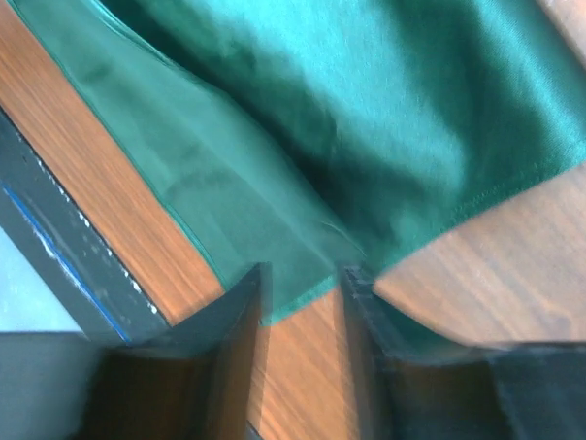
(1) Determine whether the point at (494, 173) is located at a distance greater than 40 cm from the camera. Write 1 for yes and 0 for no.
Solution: 0
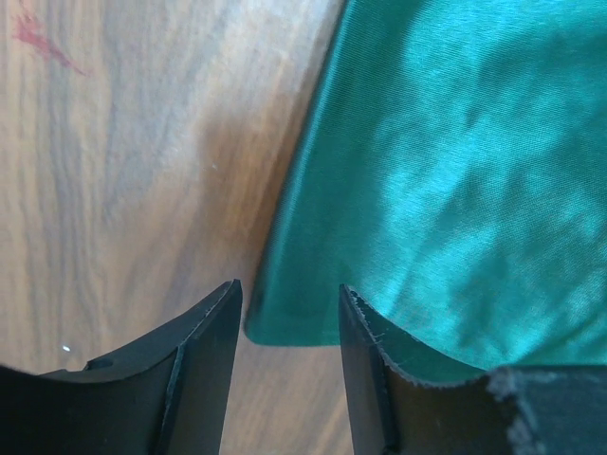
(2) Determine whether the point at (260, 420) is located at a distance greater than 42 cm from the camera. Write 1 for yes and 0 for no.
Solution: 0
